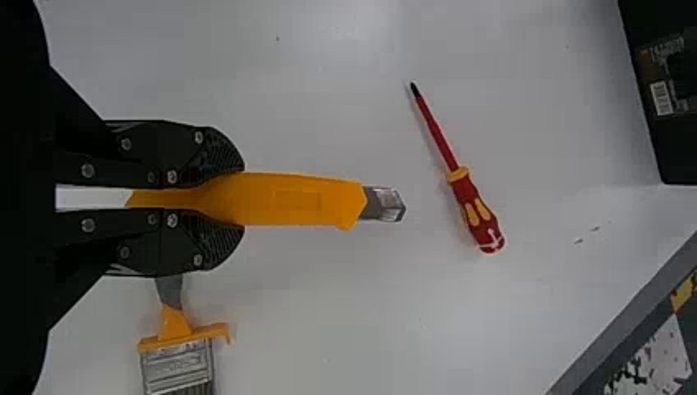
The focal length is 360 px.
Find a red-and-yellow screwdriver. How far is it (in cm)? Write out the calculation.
Location: (480, 218)
Opposite edges: (412, 82), (496, 250)
Size in pixels = sqrt((496 - 412)^2 + (250 - 82)^2) = 188 px
Actual size ≈ 19.6 cm
Depth = focal length * actual size / size in pixels = 360 * 19.6 / 188 = 37.5 cm
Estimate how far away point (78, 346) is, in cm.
25.8
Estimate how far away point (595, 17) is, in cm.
48.9
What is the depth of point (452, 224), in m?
0.393
